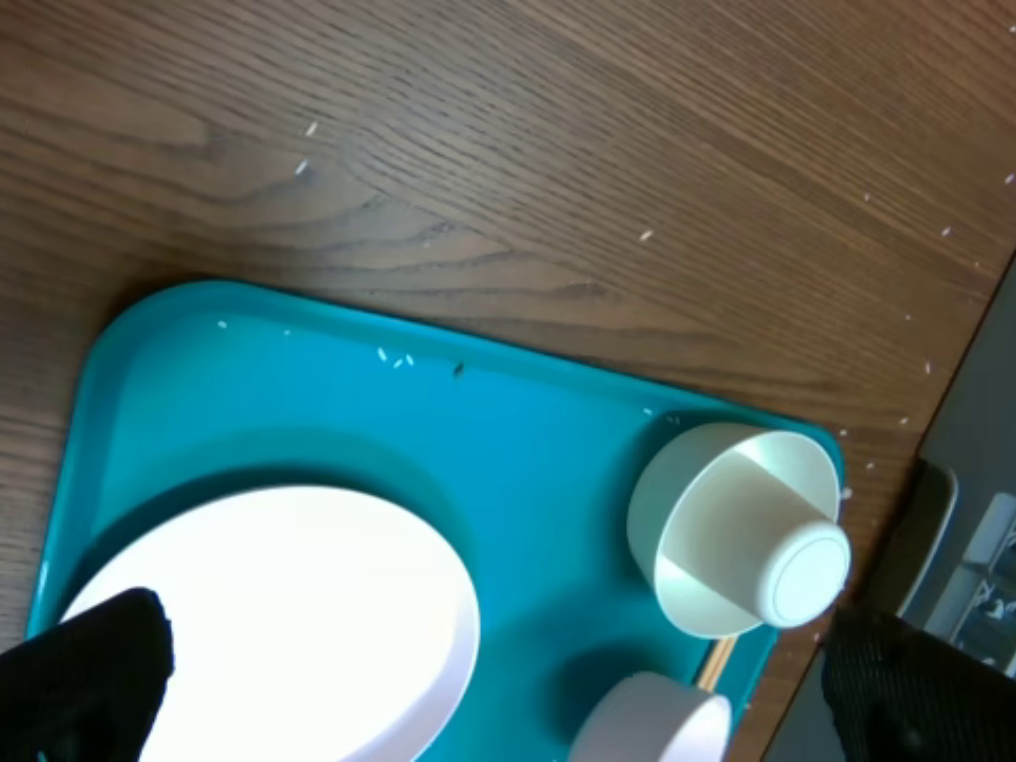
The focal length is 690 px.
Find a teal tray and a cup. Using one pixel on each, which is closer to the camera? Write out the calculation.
Teal tray: at (255, 388), depth: about 27.8 cm
Cup: at (659, 720), depth: about 35.8 cm
Depths: 27.8 < 35.8
Closer: teal tray
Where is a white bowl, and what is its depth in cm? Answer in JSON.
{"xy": [312, 583], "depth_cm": 30.6}
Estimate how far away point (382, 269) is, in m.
0.286
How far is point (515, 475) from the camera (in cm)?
34.1
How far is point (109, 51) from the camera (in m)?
0.229
